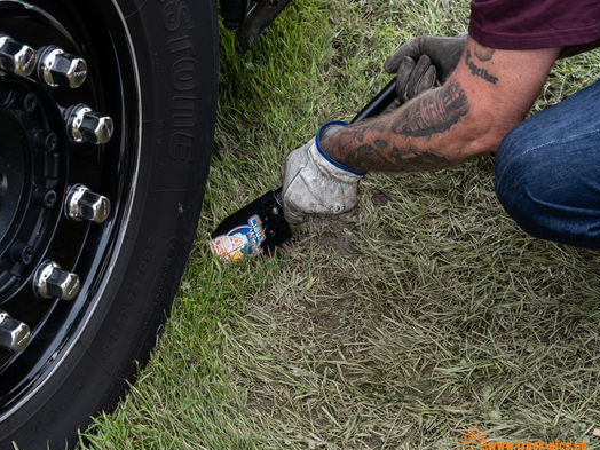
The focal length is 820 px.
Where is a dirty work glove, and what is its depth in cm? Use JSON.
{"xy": [317, 181], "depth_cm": 108.4}
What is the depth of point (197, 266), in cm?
107.9
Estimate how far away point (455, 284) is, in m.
1.103
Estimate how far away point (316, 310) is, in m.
1.086
